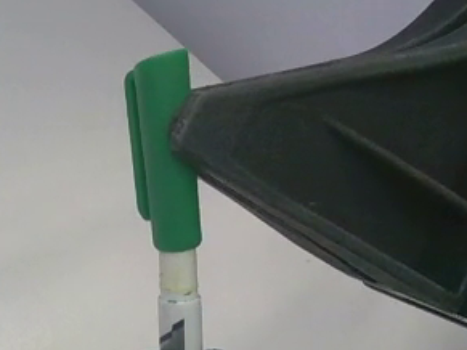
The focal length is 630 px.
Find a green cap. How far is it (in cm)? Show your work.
Position in the image: (158, 85)
Edges: (155, 56), (169, 250)
Size in pixels = √((169 - 155)² + (250 - 56)²) = 195 px
Actual size ≈ 4.0 cm
Distance = focal length · actual size / size in pixels = 630 · 4.0 / 195 = 12.9 cm
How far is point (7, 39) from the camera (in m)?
0.563
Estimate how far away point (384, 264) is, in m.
0.146
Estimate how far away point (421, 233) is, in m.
0.152
